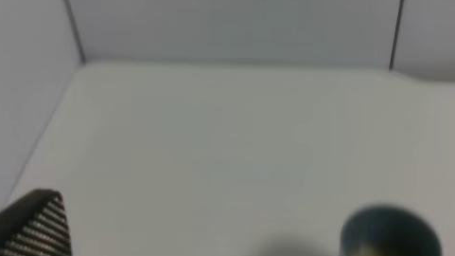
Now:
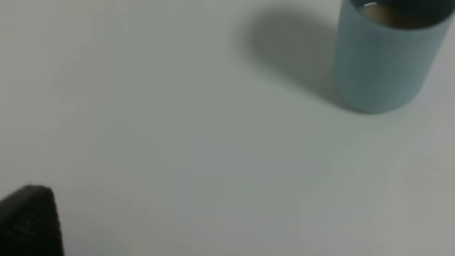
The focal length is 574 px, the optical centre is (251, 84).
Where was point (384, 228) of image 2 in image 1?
out of view
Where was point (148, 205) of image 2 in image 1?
out of view
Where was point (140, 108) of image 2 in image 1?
out of view
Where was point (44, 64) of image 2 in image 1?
out of view
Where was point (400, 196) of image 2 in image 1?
out of view
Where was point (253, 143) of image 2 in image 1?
out of view
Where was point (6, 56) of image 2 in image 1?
out of view
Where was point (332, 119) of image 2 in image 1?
out of view
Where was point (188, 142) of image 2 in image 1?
out of view
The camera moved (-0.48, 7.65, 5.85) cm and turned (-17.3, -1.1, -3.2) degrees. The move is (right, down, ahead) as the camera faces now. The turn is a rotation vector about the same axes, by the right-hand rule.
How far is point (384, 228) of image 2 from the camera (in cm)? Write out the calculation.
Same point in image 1: out of view, so can't triangulate
Depth ≈ 33.7 cm
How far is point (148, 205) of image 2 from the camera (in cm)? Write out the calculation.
Same point in image 1: out of view, so can't triangulate
Depth ≈ 34.7 cm
